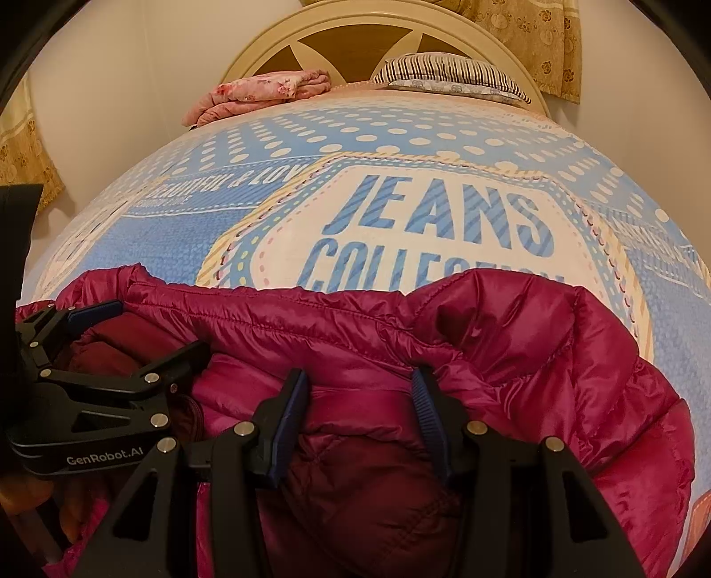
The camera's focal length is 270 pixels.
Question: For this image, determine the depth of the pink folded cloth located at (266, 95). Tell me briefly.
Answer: The pink folded cloth located at (266, 95) is at a depth of 27.9 in.

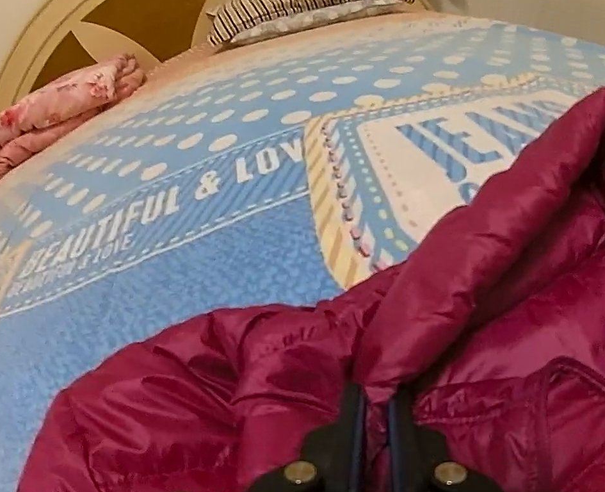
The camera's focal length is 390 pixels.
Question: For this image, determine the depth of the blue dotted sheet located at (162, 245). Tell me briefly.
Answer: The blue dotted sheet located at (162, 245) is at a depth of 9.6 in.

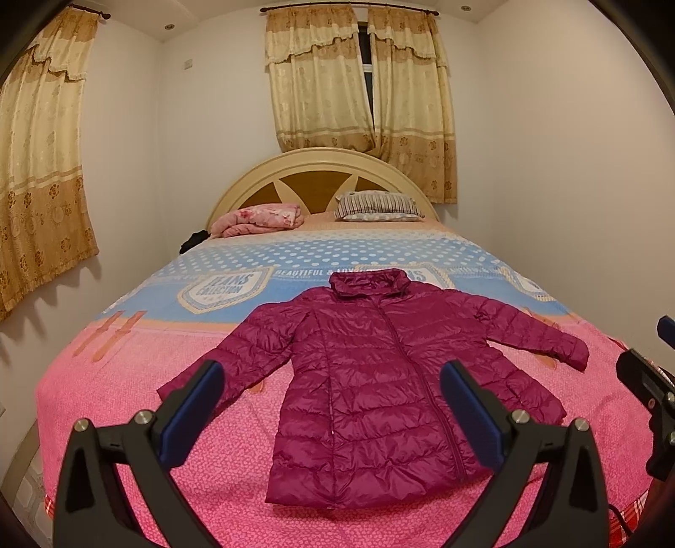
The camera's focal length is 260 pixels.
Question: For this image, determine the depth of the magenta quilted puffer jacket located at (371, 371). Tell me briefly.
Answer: The magenta quilted puffer jacket located at (371, 371) is at a depth of 15.8 in.

